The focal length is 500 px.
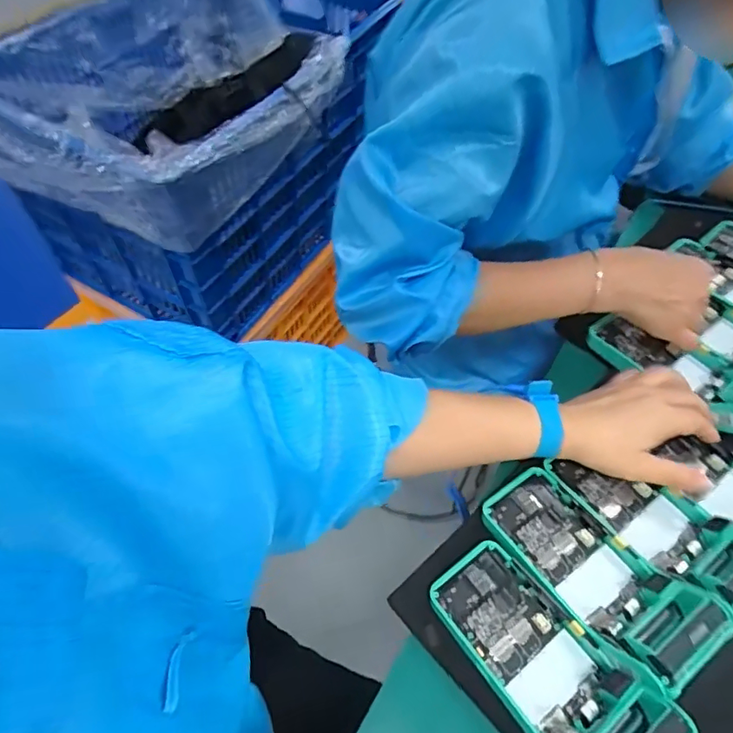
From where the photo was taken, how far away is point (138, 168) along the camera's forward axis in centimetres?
58.2

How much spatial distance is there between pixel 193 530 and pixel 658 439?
1.255 feet

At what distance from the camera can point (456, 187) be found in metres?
0.427

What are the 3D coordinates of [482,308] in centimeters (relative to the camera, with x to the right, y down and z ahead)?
(10.9, -5.5, 47.9)

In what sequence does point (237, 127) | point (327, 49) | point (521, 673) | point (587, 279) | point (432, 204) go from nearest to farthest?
point (521, 673)
point (432, 204)
point (587, 279)
point (237, 127)
point (327, 49)

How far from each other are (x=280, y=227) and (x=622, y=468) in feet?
2.274

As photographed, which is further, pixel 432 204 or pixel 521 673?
pixel 432 204

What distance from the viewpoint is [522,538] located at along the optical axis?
422mm

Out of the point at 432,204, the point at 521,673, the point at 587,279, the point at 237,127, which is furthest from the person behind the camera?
the point at 237,127

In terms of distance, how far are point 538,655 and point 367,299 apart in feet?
1.074

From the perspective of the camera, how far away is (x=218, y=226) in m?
0.716

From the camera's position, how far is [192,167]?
2.017 feet

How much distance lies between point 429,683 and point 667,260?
422 millimetres

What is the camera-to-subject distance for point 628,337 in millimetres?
546

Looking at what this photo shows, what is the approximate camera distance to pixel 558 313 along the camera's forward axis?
0.497 metres

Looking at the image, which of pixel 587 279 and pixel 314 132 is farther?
pixel 314 132

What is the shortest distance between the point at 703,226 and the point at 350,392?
0.570 meters

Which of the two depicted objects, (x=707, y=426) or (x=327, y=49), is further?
(x=327, y=49)

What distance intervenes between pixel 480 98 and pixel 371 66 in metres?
0.137

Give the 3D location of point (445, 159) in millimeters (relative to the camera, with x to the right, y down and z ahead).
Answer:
(65, -171, 418)

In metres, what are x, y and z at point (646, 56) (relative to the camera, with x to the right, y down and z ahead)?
(0.248, -0.274, 0.456)

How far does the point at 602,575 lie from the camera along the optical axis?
0.406 meters

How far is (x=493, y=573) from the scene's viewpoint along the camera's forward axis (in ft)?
1.325
